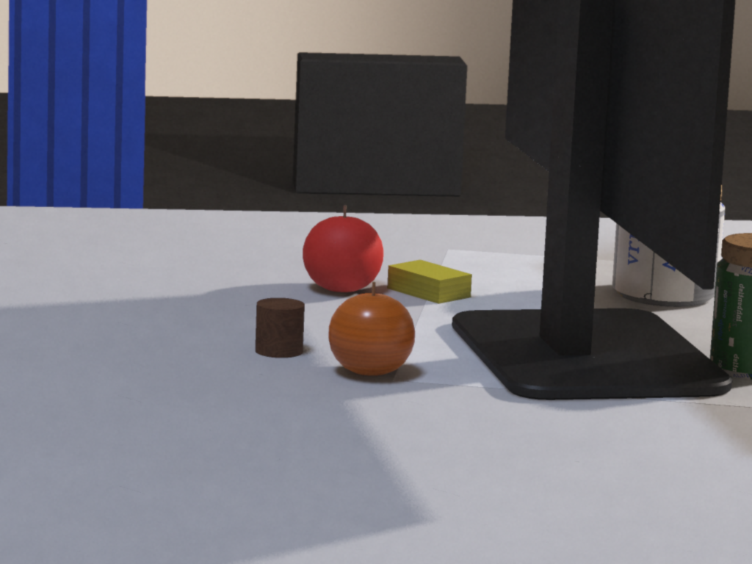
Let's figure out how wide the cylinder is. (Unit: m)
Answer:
0.04
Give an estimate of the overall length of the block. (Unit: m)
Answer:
0.07
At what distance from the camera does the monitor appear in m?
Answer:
1.88
